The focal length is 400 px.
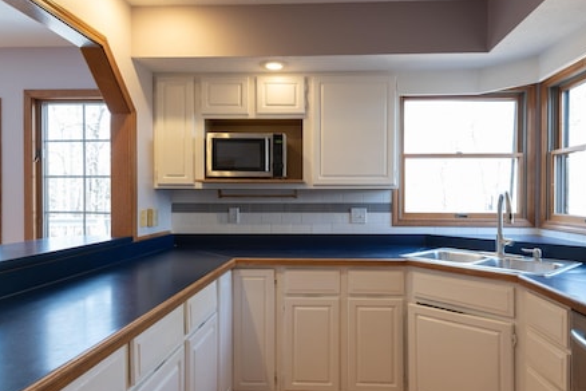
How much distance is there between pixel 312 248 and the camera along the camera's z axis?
2776 mm

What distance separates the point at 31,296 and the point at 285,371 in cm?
140

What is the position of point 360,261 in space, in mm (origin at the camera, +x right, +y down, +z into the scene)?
(393, 382, 2262)

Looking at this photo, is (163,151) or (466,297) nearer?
(466,297)

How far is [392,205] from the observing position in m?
2.84

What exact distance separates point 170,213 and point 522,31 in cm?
253

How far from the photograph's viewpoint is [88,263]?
6.50ft

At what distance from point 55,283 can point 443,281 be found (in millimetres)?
1837

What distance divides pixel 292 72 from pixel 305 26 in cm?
34

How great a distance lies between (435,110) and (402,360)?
174 centimetres

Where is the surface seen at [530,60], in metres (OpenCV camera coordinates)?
(1.51, -0.85, 2.45)

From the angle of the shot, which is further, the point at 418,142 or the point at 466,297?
the point at 418,142

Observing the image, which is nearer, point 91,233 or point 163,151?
point 163,151

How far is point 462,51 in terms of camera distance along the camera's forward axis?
2338mm

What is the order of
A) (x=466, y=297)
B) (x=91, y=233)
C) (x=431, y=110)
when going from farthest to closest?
(x=91, y=233) > (x=431, y=110) > (x=466, y=297)

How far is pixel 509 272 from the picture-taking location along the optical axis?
183cm

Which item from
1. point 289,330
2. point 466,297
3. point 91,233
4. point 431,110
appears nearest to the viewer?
point 466,297

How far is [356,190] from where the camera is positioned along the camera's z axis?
9.40 feet

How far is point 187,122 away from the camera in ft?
8.91

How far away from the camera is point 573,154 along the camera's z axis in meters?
2.39

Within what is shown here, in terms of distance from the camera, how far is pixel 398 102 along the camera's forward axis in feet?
9.01

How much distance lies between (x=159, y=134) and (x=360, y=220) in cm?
151

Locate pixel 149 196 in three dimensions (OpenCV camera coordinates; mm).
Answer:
(-945, 5, 2673)
